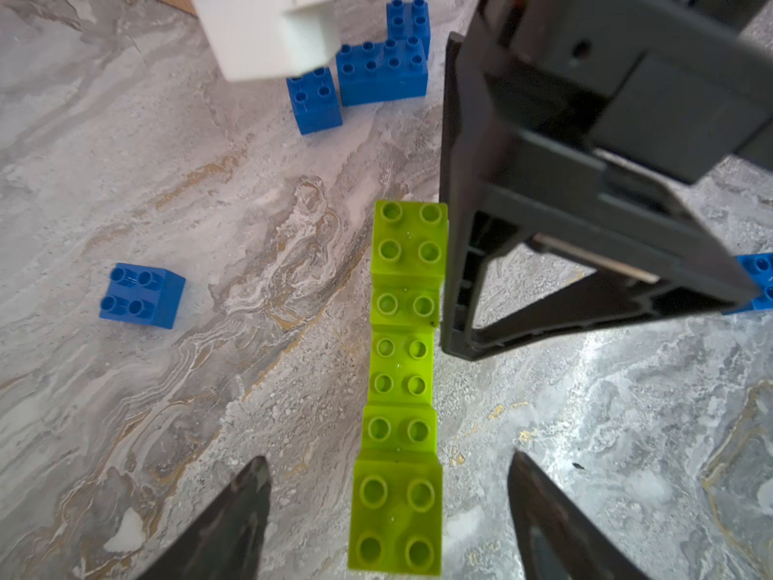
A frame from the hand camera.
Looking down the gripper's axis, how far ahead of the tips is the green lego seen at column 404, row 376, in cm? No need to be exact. Roughly 5 cm ahead of the tips.
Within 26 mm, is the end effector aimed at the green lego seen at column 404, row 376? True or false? True.
